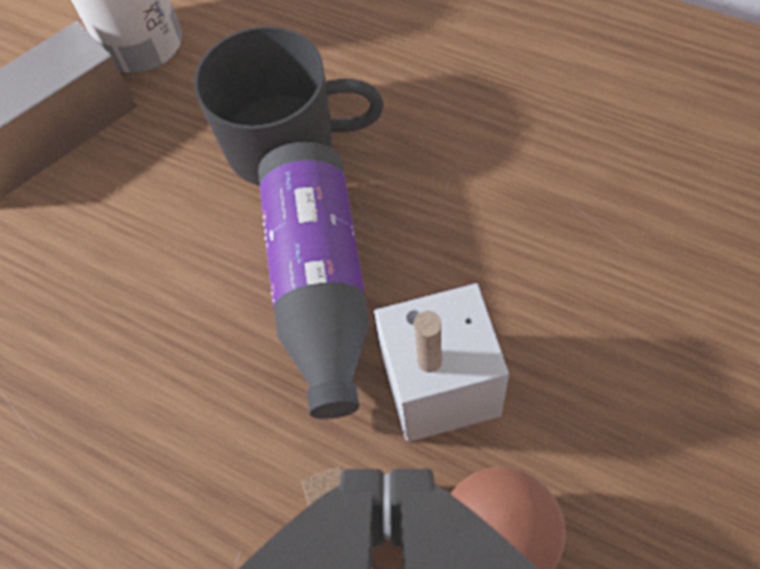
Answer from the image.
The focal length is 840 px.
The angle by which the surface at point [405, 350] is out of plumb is 90°.
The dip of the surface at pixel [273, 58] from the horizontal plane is 88°.
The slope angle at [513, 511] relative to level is 8°.
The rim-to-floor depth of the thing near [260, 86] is 7 centimeters.
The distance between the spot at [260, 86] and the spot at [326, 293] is 21 centimeters.
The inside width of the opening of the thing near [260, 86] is 8 centimeters.
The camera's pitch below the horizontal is 63°.
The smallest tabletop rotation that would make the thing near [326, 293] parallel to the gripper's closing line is 81°.
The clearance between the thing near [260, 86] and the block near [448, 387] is 15 centimeters.
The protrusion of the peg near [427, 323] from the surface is 5 centimeters.
